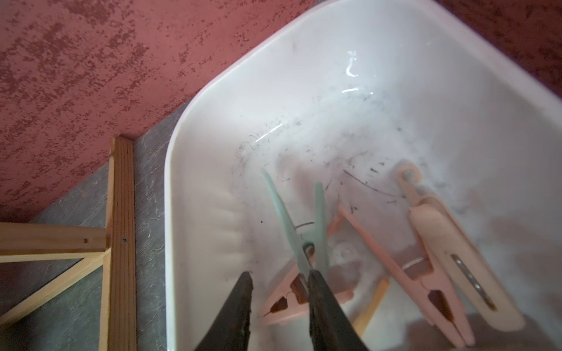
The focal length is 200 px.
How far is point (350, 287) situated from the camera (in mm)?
122

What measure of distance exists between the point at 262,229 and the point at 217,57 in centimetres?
19.2

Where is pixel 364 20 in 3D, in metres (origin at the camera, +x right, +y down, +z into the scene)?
(0.053, -0.086, 0.120)

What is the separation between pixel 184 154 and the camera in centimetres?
14.4

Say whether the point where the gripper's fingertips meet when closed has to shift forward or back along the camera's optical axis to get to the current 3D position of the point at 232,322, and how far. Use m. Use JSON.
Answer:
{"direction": "back", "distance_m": 0.030}

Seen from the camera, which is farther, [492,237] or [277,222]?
[277,222]

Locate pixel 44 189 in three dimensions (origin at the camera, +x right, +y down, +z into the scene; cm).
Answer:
(-36.3, 2.7, 30.7)

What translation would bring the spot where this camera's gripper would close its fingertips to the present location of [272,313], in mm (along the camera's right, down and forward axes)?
(-4, 34, 31)

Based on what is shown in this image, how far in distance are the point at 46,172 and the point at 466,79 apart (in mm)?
460

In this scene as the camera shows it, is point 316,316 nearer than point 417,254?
Yes

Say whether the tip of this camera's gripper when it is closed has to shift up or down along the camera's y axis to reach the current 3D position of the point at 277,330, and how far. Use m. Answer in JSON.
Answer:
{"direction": "down", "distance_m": 0.048}

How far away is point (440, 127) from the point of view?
10.9 cm

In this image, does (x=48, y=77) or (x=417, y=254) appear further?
(x=48, y=77)

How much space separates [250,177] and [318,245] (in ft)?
0.266

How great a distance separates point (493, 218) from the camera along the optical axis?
0.096m

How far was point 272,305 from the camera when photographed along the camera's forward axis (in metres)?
0.128

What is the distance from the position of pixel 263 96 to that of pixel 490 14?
169 mm

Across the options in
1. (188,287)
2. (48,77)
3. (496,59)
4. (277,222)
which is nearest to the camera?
(496,59)

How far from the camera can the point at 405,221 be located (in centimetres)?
11.8

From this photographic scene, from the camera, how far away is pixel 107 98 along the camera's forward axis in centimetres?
22.6

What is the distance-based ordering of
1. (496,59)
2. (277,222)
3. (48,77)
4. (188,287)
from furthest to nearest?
(48,77) > (277,222) > (188,287) > (496,59)

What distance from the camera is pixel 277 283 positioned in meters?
0.142

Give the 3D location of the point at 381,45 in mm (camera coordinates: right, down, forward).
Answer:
(66, -75, 124)

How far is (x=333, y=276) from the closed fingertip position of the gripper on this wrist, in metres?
0.050

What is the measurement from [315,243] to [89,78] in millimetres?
269

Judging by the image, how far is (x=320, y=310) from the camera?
7.7 centimetres

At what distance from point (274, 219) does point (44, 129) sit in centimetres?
29.4
